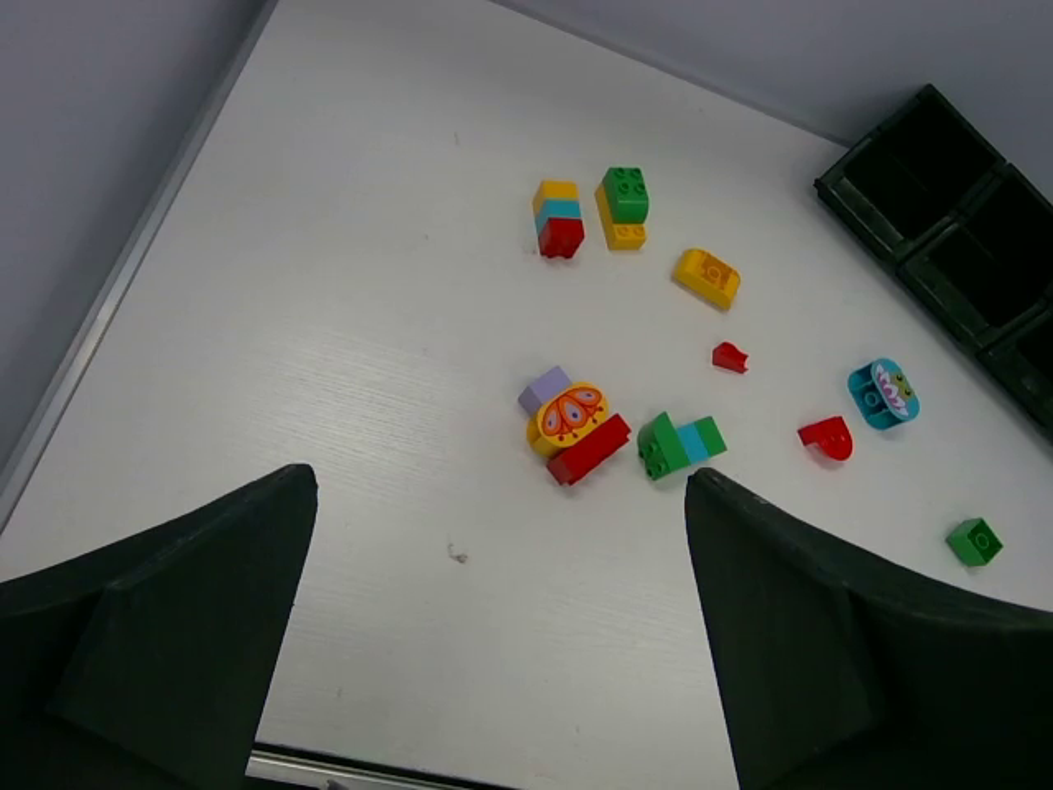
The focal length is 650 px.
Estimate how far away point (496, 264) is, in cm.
55.4
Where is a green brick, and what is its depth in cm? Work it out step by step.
Pixel: (622, 181)
Edges: (626, 168), (626, 223)
Size in pixels = 223 − 168 = 55 px
True size ≈ 4.8 cm
Depth = focal length × true size ÷ size in pixels = 650 × 4.8 ÷ 55 = 56.7 cm
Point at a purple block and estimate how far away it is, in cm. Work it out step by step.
Pixel: (553, 382)
Edges: (523, 406), (563, 374)
Size in pixels = √((563 − 523)² + (406 − 374)²) = 51 px
True size ≈ 4.0 cm
Depth = focal length × true size ÷ size in pixels = 650 × 4.0 ÷ 51 = 51.0 cm
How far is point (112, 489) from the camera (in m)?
0.418
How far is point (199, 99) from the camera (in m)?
0.553
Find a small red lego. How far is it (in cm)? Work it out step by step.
Pixel: (579, 460)
Edges: (555, 476), (628, 425)
Size in pixels = √((628 − 555)² + (476 − 425)²) = 89 px
True size ≈ 6.9 cm
Depth = focal length × true size ÷ size in pixels = 650 × 6.9 ÷ 89 = 50.4 cm
